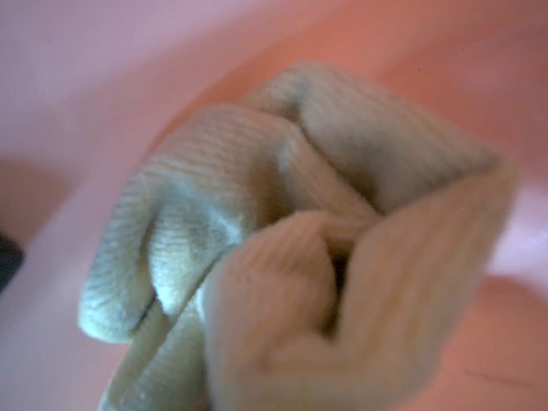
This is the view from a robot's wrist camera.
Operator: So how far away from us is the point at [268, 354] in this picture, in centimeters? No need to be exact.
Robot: 7 cm.
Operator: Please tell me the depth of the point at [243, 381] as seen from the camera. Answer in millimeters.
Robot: 62 mm.
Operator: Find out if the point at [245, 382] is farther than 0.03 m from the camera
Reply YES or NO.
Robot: YES.
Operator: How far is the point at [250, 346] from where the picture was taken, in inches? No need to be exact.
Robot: 3 in.
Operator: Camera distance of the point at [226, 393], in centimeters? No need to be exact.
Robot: 6 cm.
